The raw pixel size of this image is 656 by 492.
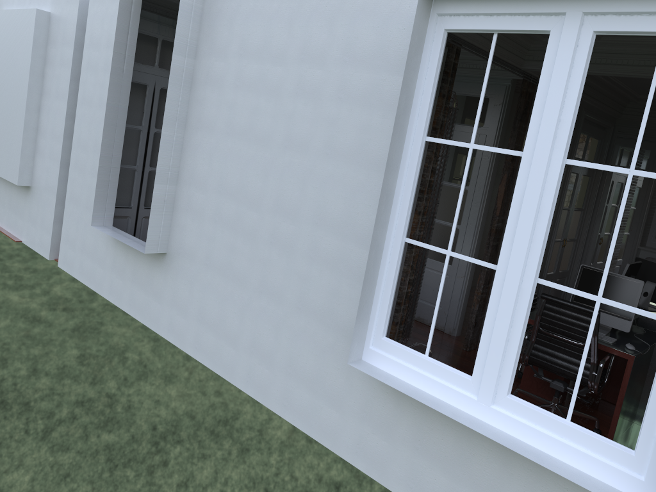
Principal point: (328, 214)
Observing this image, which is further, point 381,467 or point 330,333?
point 330,333

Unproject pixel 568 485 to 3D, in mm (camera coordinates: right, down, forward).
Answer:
(1086, 1224, 2561)

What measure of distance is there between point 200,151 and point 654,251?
592cm

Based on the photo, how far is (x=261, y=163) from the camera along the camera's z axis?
398cm

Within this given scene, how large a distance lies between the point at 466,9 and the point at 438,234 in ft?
12.4

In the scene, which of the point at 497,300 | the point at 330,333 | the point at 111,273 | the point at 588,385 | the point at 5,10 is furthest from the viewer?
the point at 5,10

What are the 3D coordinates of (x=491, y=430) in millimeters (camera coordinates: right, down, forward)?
(750, 996, 2610)

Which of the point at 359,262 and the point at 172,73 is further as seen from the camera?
the point at 172,73

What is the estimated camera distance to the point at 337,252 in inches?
138

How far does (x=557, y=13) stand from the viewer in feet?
8.22

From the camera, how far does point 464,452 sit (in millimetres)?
2902

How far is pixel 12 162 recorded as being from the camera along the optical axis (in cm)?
662

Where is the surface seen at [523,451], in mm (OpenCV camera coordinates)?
(852, 1034, 2469)

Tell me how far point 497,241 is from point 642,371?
1749mm

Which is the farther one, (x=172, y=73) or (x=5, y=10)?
(x=5, y=10)

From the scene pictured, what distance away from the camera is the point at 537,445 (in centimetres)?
252

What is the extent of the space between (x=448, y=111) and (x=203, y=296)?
2.45 meters

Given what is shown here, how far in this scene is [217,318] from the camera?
427 centimetres

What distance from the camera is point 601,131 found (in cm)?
729

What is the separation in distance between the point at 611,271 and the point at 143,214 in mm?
7186

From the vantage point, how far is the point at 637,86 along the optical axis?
617 cm

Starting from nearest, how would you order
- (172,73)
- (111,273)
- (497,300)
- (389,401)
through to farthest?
(497,300) → (389,401) → (172,73) → (111,273)

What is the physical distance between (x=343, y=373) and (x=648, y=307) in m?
4.03
